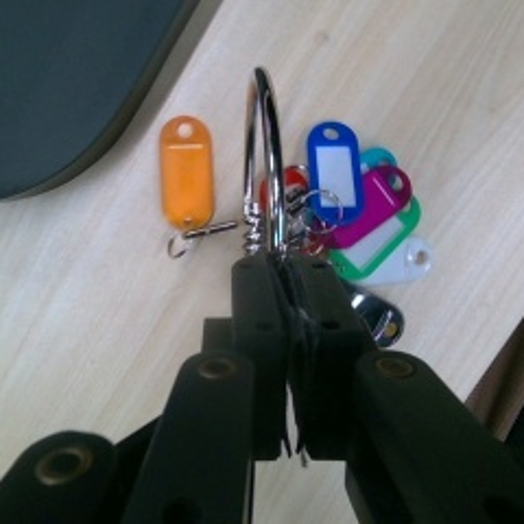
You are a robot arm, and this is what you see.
- Give me the depth of the orange tag near (188, 171). Round it.
- It's roughly 20 centimetres from the lens.
- Jaw opening for the orange tag near (188, 171)? Round it.
- Around 2 centimetres across.
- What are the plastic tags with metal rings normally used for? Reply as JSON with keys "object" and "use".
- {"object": "key tag", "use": "labelling and identifying keys"}
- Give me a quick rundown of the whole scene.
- A black gripper with curved metal fingertips is over a light wood-look surface. Colourful plastic key tags are bunched up to the right of the fingertips, with an orange one apart on the left. Part of a dark object with a rounded corner shows at the top left.
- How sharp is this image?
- A bit soft and grainy
